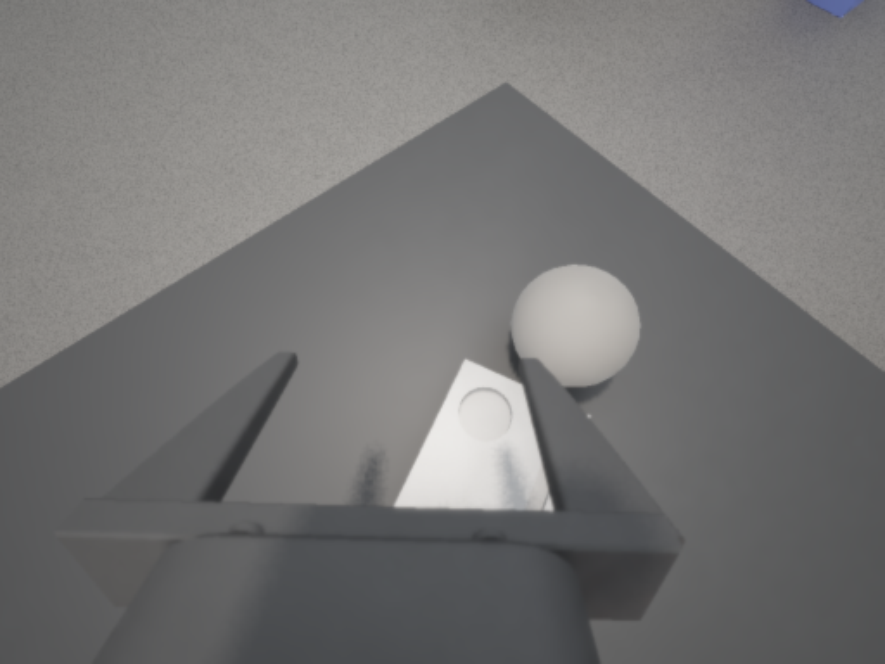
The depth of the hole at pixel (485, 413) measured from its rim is 0.007 m.
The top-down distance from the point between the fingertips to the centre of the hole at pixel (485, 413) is 0.032 m.
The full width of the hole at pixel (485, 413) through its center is 0.030 m.
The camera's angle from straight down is 22°.
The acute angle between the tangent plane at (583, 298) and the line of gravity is 82°.
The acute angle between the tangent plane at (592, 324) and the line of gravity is 69°.
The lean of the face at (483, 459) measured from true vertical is 90°.
